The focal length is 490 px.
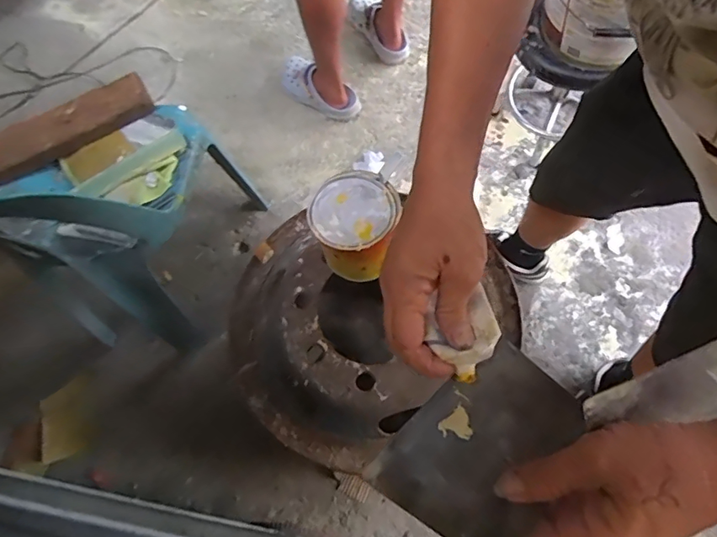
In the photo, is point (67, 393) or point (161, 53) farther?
point (161, 53)

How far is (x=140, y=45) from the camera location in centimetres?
159.9

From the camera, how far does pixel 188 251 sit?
50.94 inches

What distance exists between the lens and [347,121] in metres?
1.438

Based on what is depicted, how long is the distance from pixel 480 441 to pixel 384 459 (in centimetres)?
6.5

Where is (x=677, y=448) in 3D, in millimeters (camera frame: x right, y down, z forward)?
(167, 94, 260)

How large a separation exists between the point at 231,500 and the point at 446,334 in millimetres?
911

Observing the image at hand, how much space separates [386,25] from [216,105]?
568 millimetres

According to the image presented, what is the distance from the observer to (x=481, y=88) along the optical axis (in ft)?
1.139

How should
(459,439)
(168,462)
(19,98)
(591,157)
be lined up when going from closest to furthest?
(459,439) < (591,157) < (168,462) < (19,98)

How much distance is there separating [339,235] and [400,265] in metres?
0.495

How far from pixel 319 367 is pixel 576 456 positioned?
0.673 meters

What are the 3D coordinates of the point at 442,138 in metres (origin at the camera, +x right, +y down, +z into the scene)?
(0.060, -0.094, 0.348)

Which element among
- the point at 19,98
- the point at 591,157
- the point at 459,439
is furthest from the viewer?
the point at 19,98

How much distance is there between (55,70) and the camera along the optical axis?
158.7 centimetres

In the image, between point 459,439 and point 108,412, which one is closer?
point 459,439

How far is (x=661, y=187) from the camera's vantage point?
64.4cm

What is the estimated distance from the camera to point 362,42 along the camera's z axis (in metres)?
1.567

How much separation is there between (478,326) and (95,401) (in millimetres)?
1107

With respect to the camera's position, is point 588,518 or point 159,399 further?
point 159,399

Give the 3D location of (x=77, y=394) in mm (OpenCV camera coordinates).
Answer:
(-664, 295, 1190)

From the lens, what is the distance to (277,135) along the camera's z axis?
1.444 metres

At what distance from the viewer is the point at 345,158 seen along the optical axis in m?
1.400
